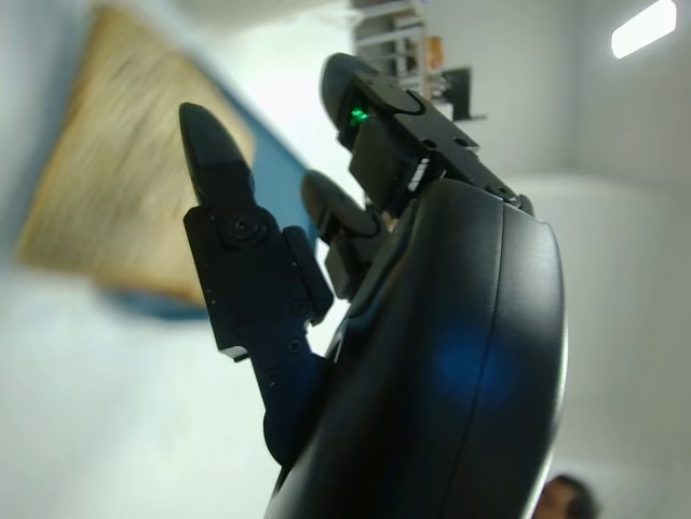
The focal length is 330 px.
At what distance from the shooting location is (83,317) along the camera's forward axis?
155mm

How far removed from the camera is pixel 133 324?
0.18 metres

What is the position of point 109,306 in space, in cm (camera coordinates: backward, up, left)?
(-16.5, -2.6, 11.5)

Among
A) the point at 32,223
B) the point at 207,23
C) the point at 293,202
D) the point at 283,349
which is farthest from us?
the point at 293,202

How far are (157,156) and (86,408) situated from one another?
5.08 inches

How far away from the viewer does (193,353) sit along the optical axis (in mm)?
223

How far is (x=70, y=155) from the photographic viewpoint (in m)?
0.13

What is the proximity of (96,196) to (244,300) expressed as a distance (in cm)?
10.9

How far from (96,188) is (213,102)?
0.09m

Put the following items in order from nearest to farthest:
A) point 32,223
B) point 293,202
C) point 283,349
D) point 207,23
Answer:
point 283,349, point 32,223, point 207,23, point 293,202

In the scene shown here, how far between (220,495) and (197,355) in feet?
0.43

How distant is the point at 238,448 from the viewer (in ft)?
0.92

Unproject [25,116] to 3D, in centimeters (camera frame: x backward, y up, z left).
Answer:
(-12.5, 5.5, 12.2)

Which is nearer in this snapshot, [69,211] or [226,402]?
[69,211]

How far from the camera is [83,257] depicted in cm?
14.0

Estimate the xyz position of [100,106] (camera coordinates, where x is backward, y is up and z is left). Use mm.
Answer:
(-134, 62, 98)

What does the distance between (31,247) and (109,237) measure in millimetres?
28

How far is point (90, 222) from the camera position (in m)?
0.14

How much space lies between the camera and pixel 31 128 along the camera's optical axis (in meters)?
0.13

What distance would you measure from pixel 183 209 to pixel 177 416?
0.14 metres

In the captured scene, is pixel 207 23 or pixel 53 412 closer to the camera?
pixel 53 412

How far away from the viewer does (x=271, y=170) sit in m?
0.33

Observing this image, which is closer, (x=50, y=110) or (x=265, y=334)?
(x=265, y=334)
